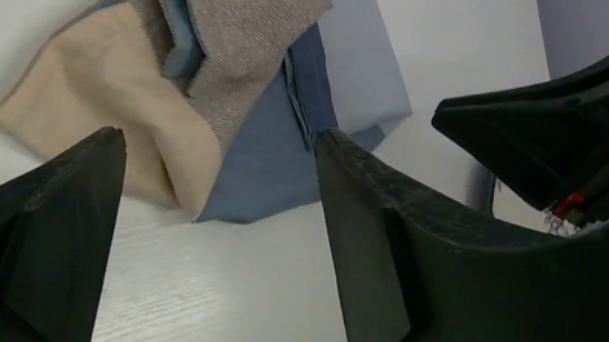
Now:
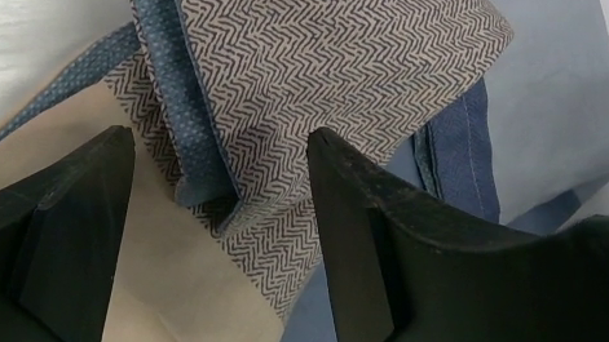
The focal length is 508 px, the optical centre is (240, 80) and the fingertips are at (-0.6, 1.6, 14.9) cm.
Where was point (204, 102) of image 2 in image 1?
[188, 10]
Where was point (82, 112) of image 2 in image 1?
[117, 15]
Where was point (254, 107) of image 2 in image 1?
[210, 17]
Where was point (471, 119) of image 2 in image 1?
[317, 65]
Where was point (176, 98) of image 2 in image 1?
[173, 6]
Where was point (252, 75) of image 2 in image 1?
out of view
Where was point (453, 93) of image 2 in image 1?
[305, 23]
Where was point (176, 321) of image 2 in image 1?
[164, 139]
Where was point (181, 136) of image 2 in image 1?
[175, 25]
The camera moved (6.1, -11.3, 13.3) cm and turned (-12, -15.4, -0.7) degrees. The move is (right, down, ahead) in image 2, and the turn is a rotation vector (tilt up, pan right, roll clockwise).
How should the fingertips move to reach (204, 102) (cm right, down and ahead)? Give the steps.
In image 1: (188, 10)
Lens distortion: small
Corrected for the turn = (188, 10) rotated by (12, 15.4, 0.7) degrees = (329, -105)
Parallax in y = -105 - 102 = -207 px
Pixels from centre = -105 - 80 = -185 px
Depth = (focal length × move down - pixels from centre × move ahead) / parallax = (508 × (-11.3) - (-185) × 13.3) / (-207) = (-5740.4 - (-2460.5)) / (-207) = -3279.9 / (-207) = 15.8 cm
Right of the camera = (x - centre x) × depth / focal length = (204 - 240) × 15.8 / 508 = -1.1 cm
Down from the camera = (y - centre y) × depth / focal length = (102 - 80) × 15.8 / 508 = 0.7 cm
Offset = (right, down, depth) - fingertips = (-1.1, 0.7, 15.8) - (-0.6, 1.6, 14.9) = (-0.5, -0.9, 0.9) cm
Would the fingertips close on that exact spot? maybe
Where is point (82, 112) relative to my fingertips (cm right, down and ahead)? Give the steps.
In image 1: (117, 15)
Lens distortion: small
Corrected for the turn = (117, 15) rotated by (12, 15.4, 0.7) degrees = (255, -96)
Parallax in y = -96 - 112 = -208 px
Pixels from centre = -96 - 80 = -176 px
Depth = (focal length × move down - pixels from centre × move ahead) / parallax = (508 × (-11.3) - (-176) × 13.3) / (-208) = (-5740.4 - (-2340.8)) / (-208) = -3399.6 / (-208) = 16.3 cm
Right of the camera = (x - centre x) × depth / focal length = (82 - 240) × 16.3 / 508 = -5.1 cm
Down from the camera = (y - centre y) × depth / focal length = (112 - 80) × 16.3 / 508 = 1.0 cm
Offset = (right, down, depth) - fingertips = (-5.1, 1.0, 16.3) - (-0.6, 1.6, 14.9) = (-4.5, -0.6, 1.4) cm
Would the fingertips close on that exact spot? maybe
